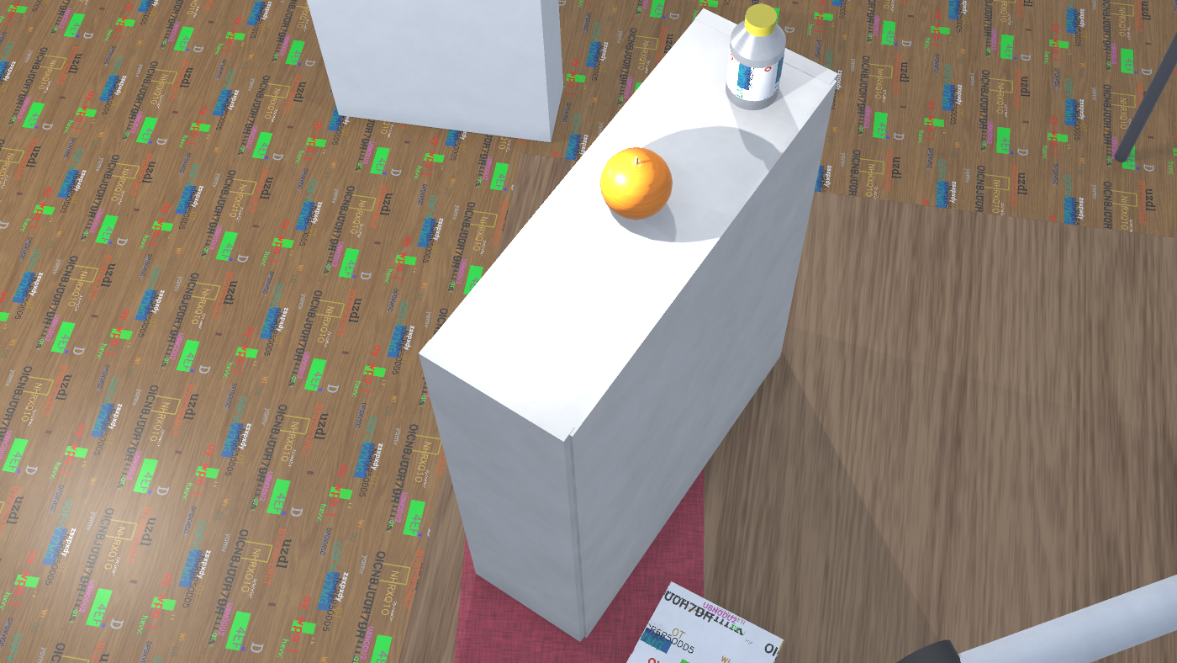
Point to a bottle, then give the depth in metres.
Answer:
(755, 59), 1.377 metres

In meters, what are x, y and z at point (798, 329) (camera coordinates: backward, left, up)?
(-1.999, -0.295, 0.003)

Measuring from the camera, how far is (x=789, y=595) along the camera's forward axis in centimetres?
180.9

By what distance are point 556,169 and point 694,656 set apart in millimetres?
777

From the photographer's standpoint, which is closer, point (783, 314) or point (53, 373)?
point (783, 314)

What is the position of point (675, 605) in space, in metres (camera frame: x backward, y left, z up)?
(-1.780, -0.109, -0.343)

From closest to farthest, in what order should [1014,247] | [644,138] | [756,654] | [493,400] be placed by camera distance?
1. [493,400]
2. [644,138]
3. [756,654]
4. [1014,247]

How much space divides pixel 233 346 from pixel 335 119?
1.969 ft

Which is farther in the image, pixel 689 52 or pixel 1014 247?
pixel 1014 247

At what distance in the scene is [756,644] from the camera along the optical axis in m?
1.75

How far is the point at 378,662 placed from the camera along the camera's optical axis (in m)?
2.58

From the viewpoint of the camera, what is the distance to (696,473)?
1.87 meters

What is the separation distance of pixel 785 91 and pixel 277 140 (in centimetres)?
193.9

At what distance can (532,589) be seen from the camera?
5.656 feet

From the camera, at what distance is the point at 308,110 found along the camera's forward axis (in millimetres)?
3206

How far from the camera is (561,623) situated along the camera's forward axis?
1.77 m

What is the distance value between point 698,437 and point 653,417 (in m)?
0.27

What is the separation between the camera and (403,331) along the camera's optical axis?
2.92 metres
